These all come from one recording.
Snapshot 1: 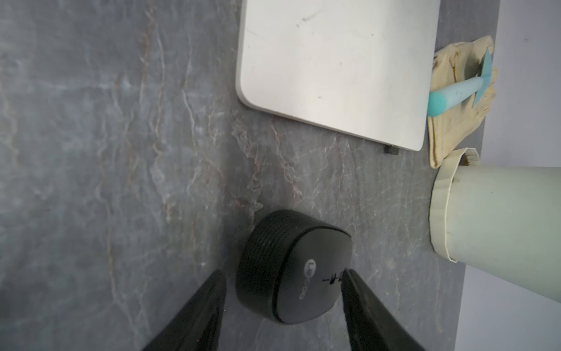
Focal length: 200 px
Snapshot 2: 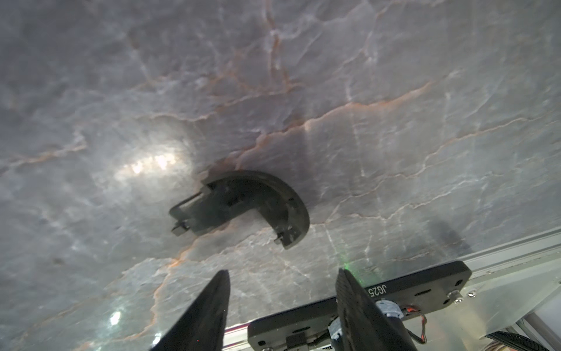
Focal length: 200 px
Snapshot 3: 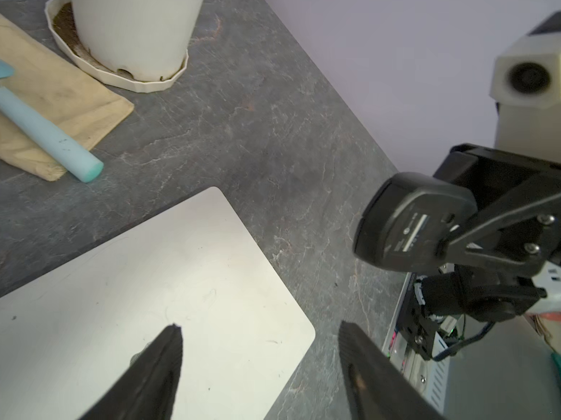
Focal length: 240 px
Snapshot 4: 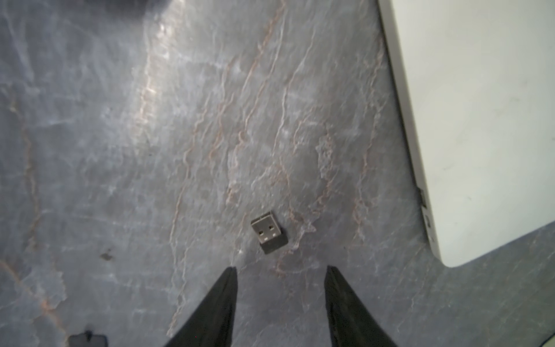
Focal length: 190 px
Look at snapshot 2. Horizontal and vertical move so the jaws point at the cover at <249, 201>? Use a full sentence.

The sideways and vertical offset from the gripper's axis to the cover at <249, 201> is 1.5 cm left and 3.7 cm up.

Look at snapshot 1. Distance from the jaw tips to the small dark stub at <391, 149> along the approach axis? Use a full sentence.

Ignoring sideways offset, the small dark stub at <391, 149> is ahead of the fingertips along the gripper's pointing direction by 12.1 cm.

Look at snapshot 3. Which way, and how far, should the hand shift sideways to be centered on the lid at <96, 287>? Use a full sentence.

The arm's lateral step to align the jaws with the lid at <96, 287> is 13.6 cm left.

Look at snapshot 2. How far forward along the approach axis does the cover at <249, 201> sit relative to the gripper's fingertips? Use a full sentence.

The forward distance from the fingertips along the approach axis to the cover at <249, 201> is 1.1 cm.

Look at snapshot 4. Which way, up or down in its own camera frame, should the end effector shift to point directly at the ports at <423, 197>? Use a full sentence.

Pointing the TCP at the ports at <423, 197> means moving it in the image up.

